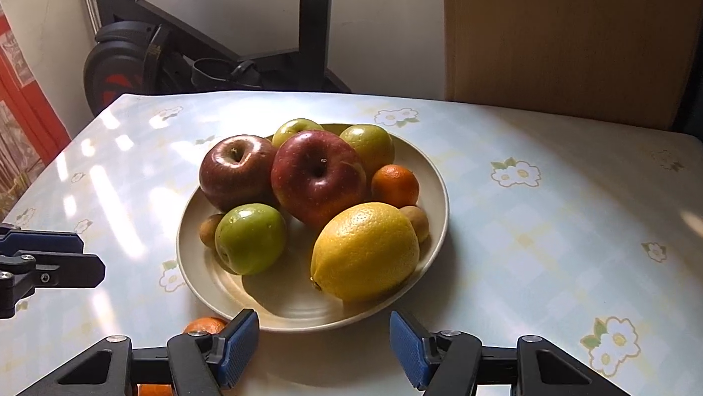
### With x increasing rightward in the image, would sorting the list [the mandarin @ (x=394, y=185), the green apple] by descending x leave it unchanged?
yes

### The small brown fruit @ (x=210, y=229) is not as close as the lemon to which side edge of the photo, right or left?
right

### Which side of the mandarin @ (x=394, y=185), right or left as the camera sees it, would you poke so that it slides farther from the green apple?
left

